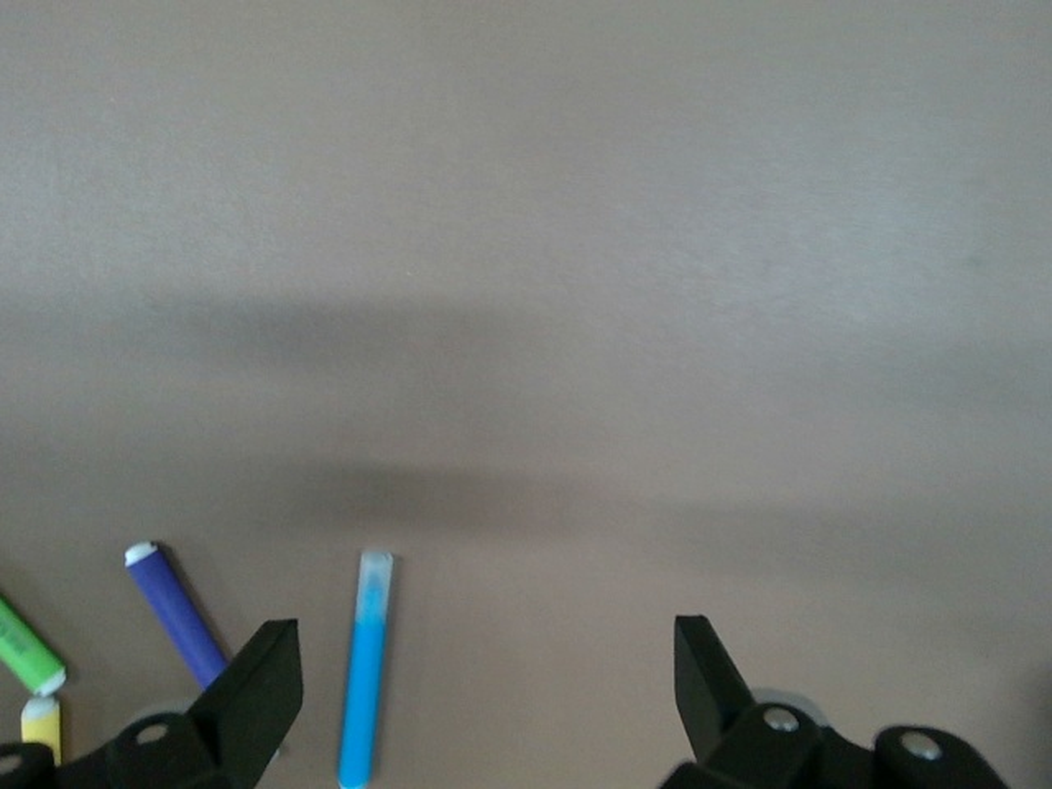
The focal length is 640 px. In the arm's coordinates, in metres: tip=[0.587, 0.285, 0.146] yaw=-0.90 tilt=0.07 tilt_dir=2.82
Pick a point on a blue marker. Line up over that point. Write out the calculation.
Blue marker: at (365, 666)
Spot straight below the gripper: (522, 473)
Error right in the picture ≈ -0.080 m
Error up in the picture ≈ -0.097 m
Picture right, in the arm's axes = (cos(yaw), sin(yaw)) = (cos(-0.90), sin(-0.90)) = (0.622, -0.783)
Picture up, in the arm's axes = (-sin(yaw), cos(yaw)) = (0.783, 0.622)
Move = error right · picture right + error up · picture up = -0.080 · (0.622, -0.783) + (-0.097) · (0.783, 0.622) = (-0.126, 0.002) m
New position = tip + move = (0.587, 0.285) + (-0.126, 0.002) = (0.461, 0.287) m
Distance to move = √((-0.126)² + 0.002²) = 0.126 m
Lined up before moving (within 0.02 m)? 0.126 ≥ 0.02, so no
